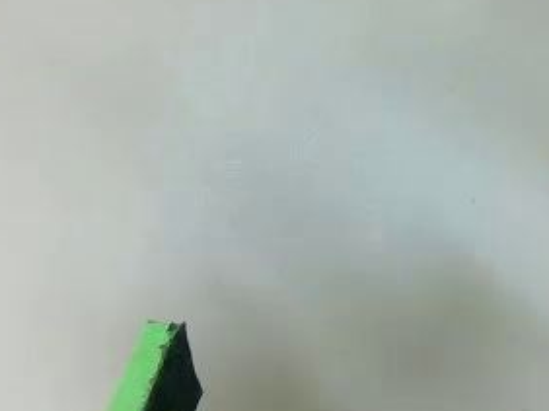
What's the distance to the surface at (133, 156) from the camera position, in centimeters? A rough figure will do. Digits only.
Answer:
25
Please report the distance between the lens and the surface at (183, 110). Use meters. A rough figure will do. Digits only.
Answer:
0.25
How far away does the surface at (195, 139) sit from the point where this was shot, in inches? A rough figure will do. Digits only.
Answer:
10
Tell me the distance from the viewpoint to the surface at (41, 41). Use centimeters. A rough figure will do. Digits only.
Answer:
25
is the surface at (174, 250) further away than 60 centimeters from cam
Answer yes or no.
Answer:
No.
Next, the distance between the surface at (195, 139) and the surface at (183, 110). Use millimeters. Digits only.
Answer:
11
